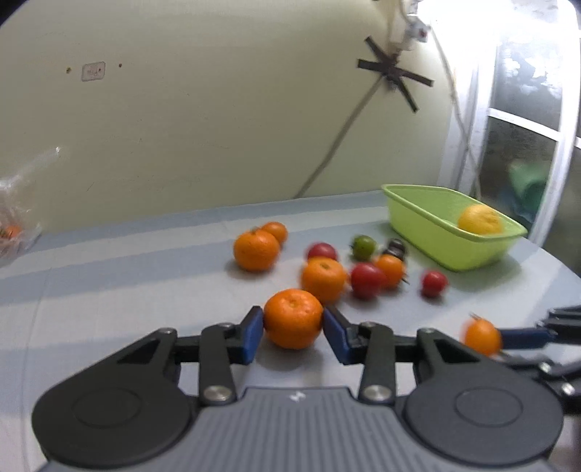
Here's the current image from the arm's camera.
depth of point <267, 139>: 15.0 in.
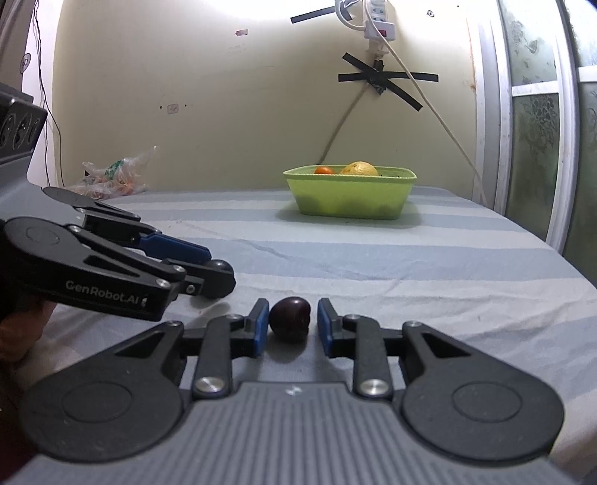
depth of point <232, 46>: 20.6 in.
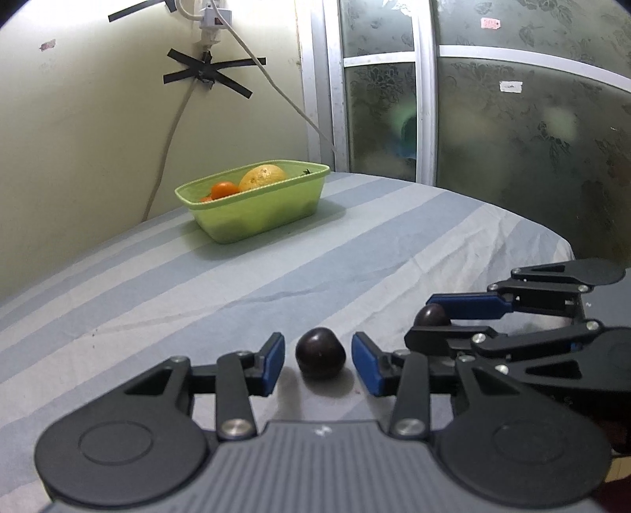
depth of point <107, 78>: 12.1 in.
